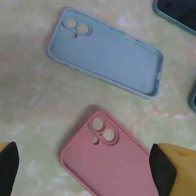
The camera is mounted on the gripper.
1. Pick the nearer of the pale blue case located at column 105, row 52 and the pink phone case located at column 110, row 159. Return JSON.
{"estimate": "pink phone case"}
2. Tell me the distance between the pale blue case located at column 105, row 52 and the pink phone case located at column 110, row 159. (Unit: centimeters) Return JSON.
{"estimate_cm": 12.9}
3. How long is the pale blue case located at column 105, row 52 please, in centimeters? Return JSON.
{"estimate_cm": 15.2}
